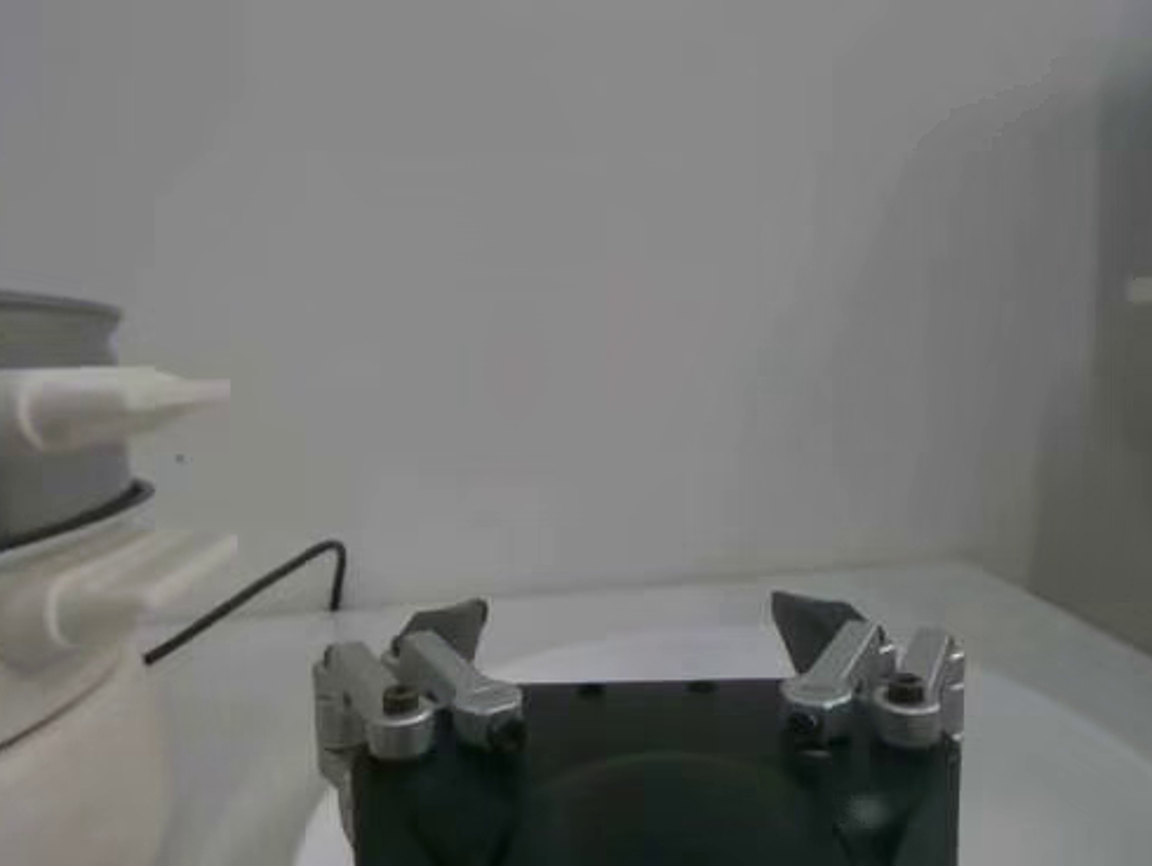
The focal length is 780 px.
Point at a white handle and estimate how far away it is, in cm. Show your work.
Location: (45, 410)
Endpoints: (87, 368), (91, 446)
Size in pixels = sqrt((91 - 87)^2 + (446 - 368)^2) = 78 px
Physical size: about 2.2 cm
Depth = focal length * physical size / size in pixels = 780 * 2.2 / 78 = 22.0 cm
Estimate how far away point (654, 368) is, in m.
0.597
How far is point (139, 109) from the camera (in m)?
0.533
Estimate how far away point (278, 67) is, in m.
0.536
